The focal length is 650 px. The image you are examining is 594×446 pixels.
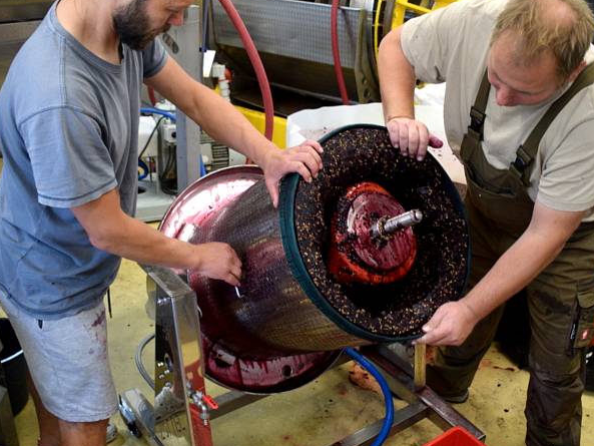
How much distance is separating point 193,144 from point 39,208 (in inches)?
46.4

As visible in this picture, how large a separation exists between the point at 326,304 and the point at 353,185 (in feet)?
0.83

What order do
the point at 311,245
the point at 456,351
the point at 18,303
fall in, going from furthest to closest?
1. the point at 456,351
2. the point at 18,303
3. the point at 311,245

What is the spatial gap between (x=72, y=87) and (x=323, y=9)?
2.14 m

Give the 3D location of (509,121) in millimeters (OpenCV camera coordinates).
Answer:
(471, -224, 1418)

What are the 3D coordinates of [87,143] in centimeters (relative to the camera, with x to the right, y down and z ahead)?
(-33, -12, 104)

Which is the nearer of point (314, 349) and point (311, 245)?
point (311, 245)

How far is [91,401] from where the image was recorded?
1.37 metres

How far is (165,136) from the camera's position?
2.90 meters

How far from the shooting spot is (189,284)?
143cm

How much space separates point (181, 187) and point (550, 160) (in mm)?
1411

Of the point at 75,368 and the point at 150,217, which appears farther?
the point at 150,217

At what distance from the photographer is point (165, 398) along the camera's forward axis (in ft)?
4.92

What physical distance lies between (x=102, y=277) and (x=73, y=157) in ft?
1.18

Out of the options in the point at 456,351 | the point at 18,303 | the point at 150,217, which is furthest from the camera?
the point at 150,217

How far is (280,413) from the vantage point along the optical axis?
1983mm

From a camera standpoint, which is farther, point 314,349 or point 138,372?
point 138,372

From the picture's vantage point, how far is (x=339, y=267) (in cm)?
114

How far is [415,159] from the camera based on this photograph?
125 centimetres

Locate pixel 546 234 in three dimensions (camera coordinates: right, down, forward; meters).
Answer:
(0.51, 0.02, 1.30)

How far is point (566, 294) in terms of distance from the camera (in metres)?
1.57

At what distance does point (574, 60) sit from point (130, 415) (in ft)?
4.81

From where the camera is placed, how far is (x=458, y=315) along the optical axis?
3.94 feet
